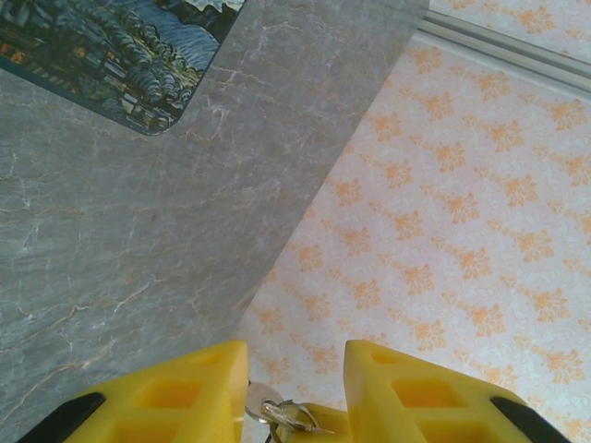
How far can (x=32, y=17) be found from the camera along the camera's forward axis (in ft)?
0.312

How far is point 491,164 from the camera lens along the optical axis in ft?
2.009

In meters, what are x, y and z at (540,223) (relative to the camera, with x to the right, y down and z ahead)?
(0.403, 0.002, 0.581)

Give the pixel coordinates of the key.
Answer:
(282, 415)

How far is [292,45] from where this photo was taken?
0.335 meters

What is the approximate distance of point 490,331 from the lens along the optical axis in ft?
1.919

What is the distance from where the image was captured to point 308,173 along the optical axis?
54.7cm

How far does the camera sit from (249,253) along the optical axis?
1.685 feet

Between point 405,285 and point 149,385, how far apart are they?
613 mm

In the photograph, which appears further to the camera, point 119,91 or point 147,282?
point 147,282

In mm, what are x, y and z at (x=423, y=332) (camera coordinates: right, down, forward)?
(225, 188, 615)

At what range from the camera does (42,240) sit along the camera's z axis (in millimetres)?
221

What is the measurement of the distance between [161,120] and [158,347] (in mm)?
352

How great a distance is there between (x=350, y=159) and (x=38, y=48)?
2.030 feet

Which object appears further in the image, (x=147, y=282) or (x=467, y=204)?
(x=467, y=204)

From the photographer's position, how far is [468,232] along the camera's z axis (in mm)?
612

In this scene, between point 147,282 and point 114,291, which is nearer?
point 114,291

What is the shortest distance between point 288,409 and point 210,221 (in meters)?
0.292
